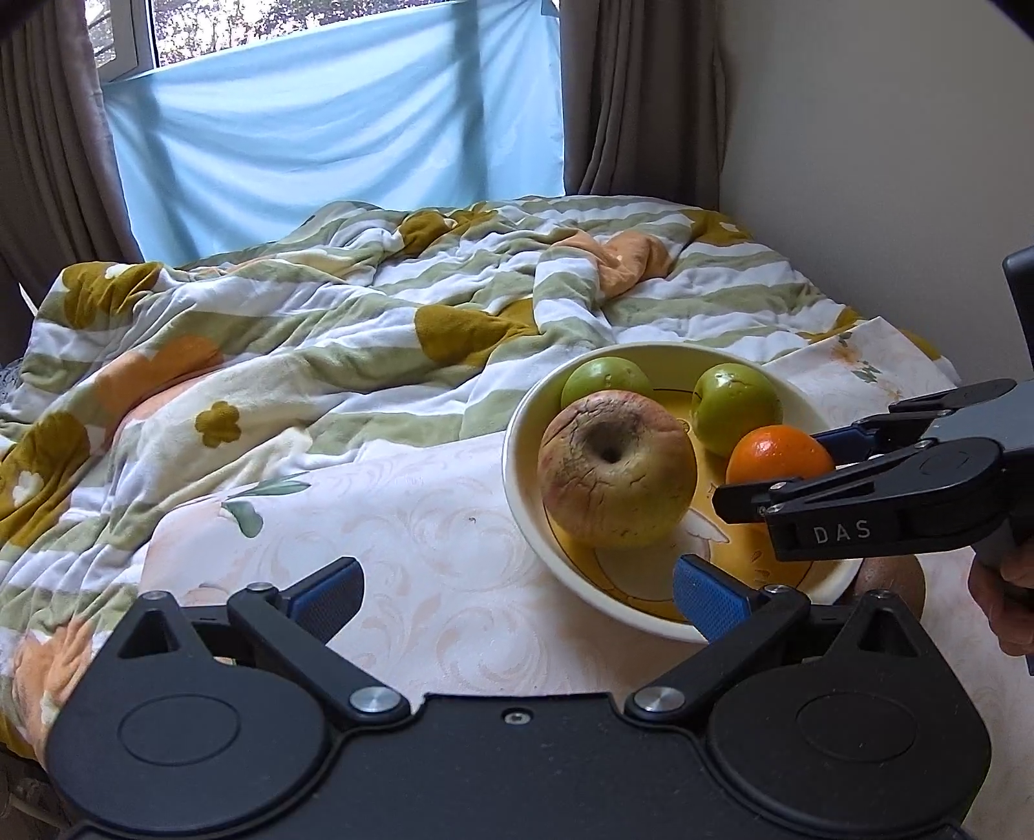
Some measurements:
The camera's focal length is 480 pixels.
Q: Is the apple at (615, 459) narrow enough for a 10 cm grip? Reply YES or NO.
A: YES
Q: Assuming the camera doesn't move, which way should the orange at (770, 453) be pushed sideways so it sits in the horizontal centre of the image?
A: left
